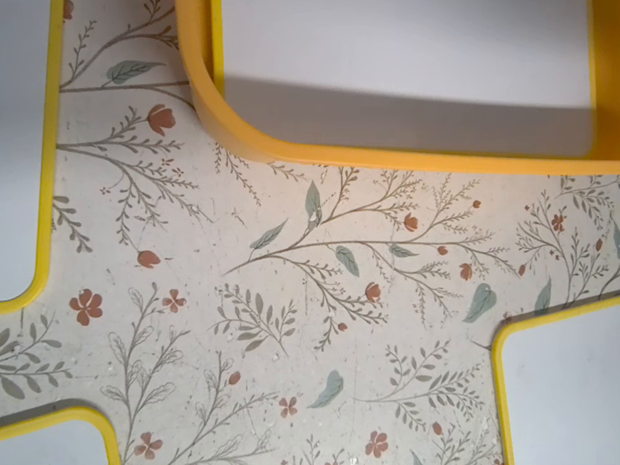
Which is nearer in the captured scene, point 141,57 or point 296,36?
point 141,57

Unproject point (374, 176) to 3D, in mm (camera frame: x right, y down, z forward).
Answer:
(41, -34, 289)

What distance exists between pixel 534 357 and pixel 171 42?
1.067 feet

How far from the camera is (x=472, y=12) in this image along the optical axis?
33.0 centimetres

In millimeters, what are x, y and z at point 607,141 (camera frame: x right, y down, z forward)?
(231, -66, 359)

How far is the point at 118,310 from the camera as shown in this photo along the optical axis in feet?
0.722

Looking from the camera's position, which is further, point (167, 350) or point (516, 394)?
point (516, 394)

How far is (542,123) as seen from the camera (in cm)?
35.0

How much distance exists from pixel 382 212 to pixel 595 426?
0.247 m

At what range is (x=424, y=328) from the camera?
296 mm

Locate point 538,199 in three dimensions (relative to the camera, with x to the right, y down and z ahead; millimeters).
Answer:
(174, -23, 345)

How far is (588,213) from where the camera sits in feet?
1.197

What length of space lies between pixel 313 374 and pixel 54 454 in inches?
5.84

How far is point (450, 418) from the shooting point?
300 millimetres

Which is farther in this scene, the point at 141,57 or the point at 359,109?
the point at 359,109

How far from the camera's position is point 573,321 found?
0.350 meters

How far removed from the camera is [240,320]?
24.6cm

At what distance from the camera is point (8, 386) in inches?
7.75

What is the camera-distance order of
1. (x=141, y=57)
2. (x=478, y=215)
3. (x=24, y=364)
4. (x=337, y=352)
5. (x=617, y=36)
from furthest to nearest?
(x=617, y=36), (x=478, y=215), (x=337, y=352), (x=141, y=57), (x=24, y=364)

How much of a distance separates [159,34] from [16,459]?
225mm

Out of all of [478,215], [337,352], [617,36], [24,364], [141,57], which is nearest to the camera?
[24,364]

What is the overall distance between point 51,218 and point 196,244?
0.251ft

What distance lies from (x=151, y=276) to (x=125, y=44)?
12.2 centimetres
